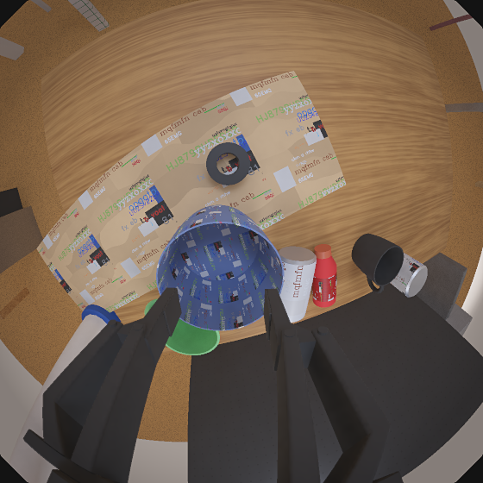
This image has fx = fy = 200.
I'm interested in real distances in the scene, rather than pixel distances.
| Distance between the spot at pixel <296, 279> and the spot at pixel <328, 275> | 2.8 inches |
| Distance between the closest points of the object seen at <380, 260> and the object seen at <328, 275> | 2.0 inches |
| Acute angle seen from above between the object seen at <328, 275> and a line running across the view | 76 degrees |
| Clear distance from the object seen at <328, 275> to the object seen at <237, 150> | 6.6 inches |
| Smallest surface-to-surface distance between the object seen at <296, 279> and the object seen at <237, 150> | 4.9 inches |
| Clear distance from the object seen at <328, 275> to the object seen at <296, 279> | 0.2 inches |
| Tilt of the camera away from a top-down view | 22 degrees |
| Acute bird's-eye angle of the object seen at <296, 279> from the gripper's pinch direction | 89 degrees |
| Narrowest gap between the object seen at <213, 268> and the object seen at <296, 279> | 0.9 inches |
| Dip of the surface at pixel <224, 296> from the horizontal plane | 87 degrees |
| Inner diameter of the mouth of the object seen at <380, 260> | 3.0 inches |
